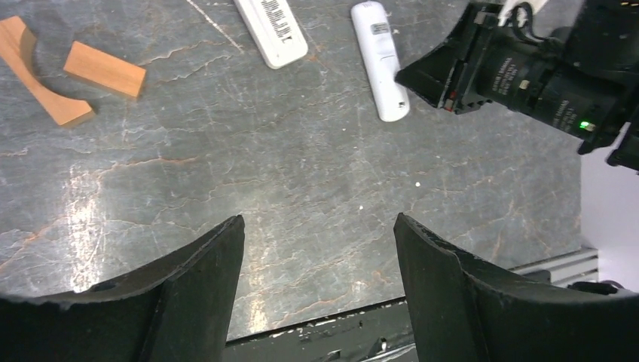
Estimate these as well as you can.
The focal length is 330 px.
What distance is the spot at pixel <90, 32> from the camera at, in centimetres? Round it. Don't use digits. twenty-seven centimetres
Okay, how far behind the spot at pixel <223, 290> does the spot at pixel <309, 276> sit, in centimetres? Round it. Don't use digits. twenty-five centimetres
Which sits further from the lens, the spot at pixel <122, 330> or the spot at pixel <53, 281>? the spot at pixel <53, 281>
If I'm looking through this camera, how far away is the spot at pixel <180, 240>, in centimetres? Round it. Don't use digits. thirty centimetres
